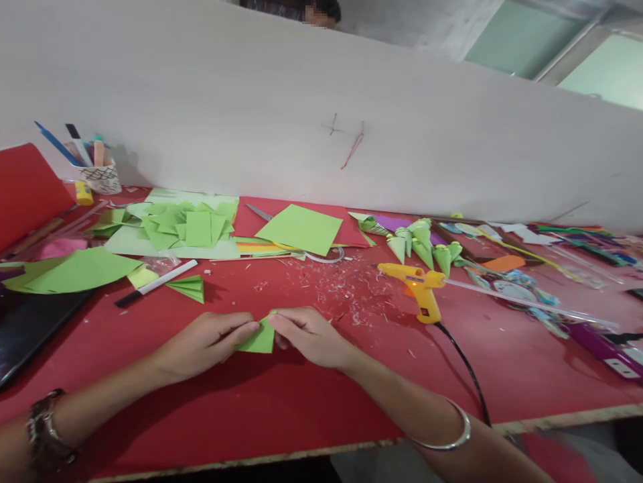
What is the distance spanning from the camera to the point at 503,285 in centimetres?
52.8

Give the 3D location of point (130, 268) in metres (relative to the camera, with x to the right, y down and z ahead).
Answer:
(-0.272, 0.051, 0.256)

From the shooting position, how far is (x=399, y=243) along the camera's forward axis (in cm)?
52.2

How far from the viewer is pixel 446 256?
534 mm

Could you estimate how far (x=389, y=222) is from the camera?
0.640m

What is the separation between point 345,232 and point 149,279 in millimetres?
409

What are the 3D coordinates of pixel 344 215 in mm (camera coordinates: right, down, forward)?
(57, -94, 593)

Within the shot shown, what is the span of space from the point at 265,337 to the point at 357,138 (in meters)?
0.533

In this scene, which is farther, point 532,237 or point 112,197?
point 532,237

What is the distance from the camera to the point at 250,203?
521mm

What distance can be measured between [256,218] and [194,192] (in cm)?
20.2

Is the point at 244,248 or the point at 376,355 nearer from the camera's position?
the point at 376,355

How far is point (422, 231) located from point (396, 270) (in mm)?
223

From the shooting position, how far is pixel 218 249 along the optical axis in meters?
0.355

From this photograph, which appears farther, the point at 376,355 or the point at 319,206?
the point at 319,206

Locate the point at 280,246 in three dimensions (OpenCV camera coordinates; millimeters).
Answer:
(-81, 12, 403)

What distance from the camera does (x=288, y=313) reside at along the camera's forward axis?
0.220m

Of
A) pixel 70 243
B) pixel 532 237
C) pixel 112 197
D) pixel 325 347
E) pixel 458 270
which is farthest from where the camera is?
pixel 532 237

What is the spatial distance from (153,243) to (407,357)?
0.436 m

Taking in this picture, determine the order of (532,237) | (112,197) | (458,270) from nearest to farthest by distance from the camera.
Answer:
(112,197) → (458,270) → (532,237)

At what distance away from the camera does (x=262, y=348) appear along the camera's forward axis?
0.204 m

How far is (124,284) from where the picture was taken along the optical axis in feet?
0.809

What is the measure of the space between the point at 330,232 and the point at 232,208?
24.5cm
